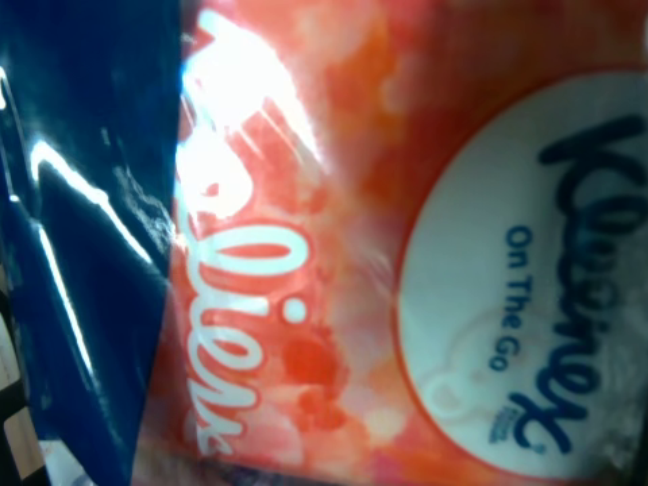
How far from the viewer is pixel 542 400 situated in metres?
0.082

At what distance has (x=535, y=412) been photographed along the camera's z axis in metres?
0.083

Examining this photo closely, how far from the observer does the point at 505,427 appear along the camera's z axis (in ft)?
0.283

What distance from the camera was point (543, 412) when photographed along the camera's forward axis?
8.2 centimetres
